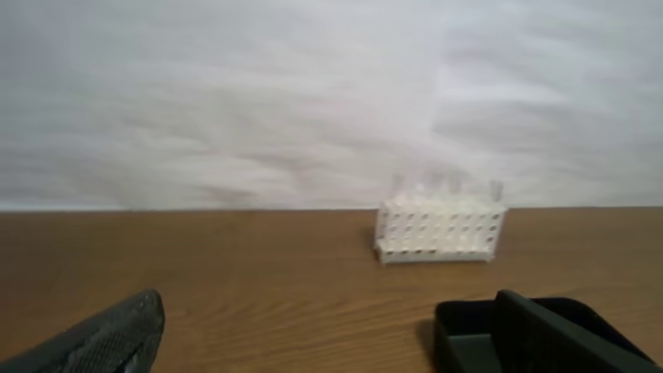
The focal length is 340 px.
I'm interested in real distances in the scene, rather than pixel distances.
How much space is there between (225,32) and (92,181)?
0.344 m

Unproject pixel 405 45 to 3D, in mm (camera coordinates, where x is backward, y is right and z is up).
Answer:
(-563, 135, 239)

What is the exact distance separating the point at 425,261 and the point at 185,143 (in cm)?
43.9

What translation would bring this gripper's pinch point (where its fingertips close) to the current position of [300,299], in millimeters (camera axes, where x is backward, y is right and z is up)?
(-317, -31, -103)

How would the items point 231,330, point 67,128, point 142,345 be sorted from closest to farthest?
point 142,345
point 231,330
point 67,128

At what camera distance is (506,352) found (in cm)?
8.8

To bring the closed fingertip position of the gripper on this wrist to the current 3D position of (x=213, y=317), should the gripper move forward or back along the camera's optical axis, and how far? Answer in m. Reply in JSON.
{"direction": "forward", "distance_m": 0.282}

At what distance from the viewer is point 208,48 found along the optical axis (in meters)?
0.525

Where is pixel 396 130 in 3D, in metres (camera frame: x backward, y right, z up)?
(-0.619, 0.130, 0.105)

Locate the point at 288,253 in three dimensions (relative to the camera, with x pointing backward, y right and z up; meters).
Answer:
(-0.509, -0.056, -0.100)

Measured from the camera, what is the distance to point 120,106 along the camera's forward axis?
53.8 cm

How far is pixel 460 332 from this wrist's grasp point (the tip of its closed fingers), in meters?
0.326

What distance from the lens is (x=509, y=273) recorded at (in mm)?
494

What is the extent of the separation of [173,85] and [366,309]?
44.8 centimetres

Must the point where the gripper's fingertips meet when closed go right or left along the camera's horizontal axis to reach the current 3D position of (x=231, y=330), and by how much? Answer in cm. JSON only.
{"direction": "left", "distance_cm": 10.2}

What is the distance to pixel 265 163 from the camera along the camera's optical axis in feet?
2.006

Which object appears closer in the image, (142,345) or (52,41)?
(142,345)

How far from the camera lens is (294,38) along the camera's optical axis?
21.15 inches

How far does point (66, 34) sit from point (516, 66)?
73.8cm

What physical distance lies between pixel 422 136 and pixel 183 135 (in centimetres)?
42.7

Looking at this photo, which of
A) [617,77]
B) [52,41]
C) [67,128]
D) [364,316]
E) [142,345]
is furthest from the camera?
[617,77]

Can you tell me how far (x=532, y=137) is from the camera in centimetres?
66.2

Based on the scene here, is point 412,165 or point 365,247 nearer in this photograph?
point 365,247

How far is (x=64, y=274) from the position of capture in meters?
0.429

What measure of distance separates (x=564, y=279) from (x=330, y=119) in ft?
1.438

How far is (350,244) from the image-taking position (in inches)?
21.49

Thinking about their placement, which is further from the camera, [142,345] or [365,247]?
[365,247]
